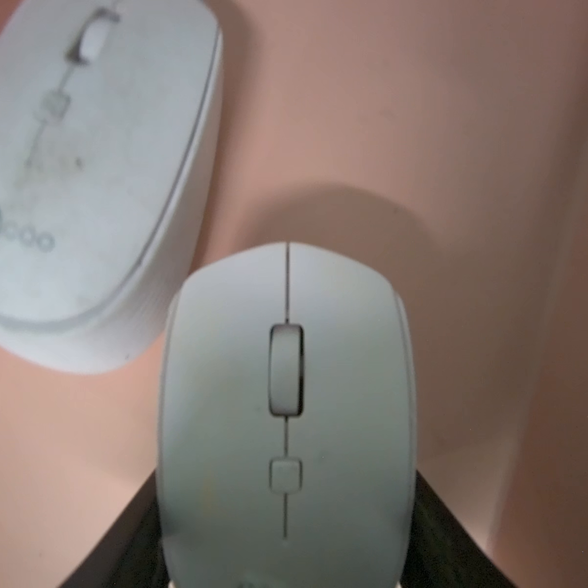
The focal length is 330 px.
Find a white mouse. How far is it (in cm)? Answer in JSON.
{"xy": [288, 437], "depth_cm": 6.8}
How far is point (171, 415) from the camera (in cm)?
7.1
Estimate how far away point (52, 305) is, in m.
0.072
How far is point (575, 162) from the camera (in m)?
0.095
